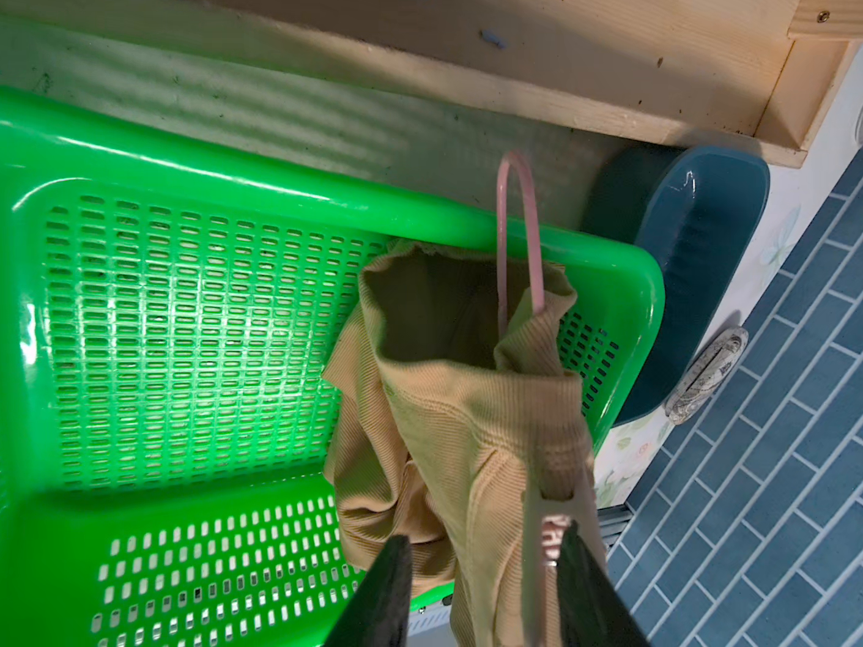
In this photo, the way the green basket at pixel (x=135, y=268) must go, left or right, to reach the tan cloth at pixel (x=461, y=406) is right.
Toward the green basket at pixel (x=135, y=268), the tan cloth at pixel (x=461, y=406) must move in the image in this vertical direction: up.
